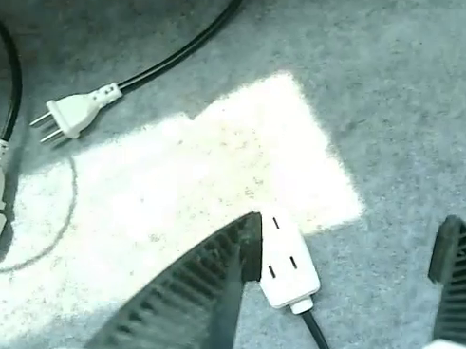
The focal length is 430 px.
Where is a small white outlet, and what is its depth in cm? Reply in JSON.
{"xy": [288, 263], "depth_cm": 22.5}
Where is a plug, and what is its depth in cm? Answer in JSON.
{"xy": [67, 115], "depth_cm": 24.4}
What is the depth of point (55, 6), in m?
0.27
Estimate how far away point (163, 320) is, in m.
0.09
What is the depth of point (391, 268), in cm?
23.7
